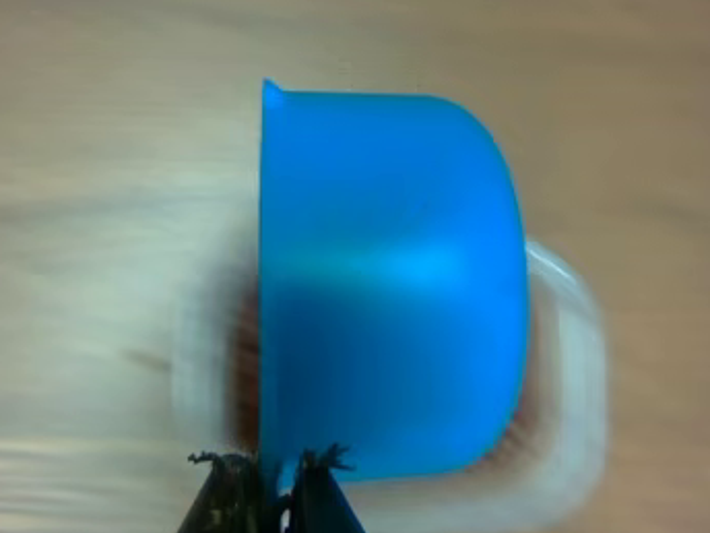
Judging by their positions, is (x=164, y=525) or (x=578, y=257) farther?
(x=578, y=257)

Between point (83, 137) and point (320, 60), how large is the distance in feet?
0.40

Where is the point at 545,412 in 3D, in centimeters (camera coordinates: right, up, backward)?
(9.5, -7.3, -35.2)

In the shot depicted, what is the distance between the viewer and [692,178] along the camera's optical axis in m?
0.37

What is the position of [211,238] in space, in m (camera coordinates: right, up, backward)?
(-0.069, 0.013, -0.317)

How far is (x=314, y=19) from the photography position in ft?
1.08

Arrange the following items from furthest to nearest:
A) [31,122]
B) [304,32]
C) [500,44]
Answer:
[500,44], [304,32], [31,122]

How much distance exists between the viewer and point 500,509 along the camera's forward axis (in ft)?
1.13

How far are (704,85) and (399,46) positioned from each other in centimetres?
17.1

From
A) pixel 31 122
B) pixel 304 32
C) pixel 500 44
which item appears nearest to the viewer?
pixel 31 122

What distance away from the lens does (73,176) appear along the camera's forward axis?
0.994 feet

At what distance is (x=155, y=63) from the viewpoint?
0.31 m

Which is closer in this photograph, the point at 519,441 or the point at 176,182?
the point at 176,182

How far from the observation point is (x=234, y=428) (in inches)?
12.49

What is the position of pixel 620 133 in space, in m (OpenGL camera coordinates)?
(0.139, 0.070, -0.365)

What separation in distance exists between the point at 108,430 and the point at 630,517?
0.874 feet

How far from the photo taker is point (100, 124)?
306mm

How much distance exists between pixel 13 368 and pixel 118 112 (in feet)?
0.42

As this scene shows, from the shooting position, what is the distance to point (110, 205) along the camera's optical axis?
306mm

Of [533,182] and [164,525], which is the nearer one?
[164,525]

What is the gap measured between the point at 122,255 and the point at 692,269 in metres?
0.29

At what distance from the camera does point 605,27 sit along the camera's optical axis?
36.6 cm

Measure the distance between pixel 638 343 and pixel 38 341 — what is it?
0.30 m
